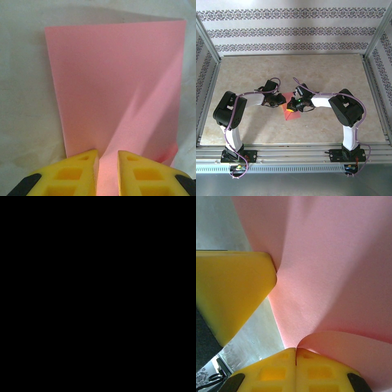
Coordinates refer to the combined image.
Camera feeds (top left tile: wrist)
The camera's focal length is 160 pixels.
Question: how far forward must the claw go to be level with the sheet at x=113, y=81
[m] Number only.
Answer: 0.014

